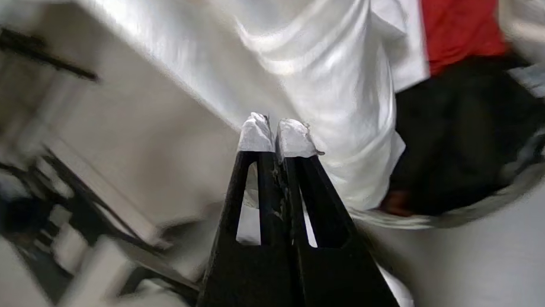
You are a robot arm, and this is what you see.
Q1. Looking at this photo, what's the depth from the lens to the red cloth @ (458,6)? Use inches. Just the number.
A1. 18.8

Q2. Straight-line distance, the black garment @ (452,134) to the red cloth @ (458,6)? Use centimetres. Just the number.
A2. 15.6

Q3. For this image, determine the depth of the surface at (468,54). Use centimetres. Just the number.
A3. 51.7

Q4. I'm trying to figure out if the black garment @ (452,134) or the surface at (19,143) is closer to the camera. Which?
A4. black garment @ (452,134)

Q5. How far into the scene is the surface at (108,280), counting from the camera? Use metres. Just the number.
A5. 0.468

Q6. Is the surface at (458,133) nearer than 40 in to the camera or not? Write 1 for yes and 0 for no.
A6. 1

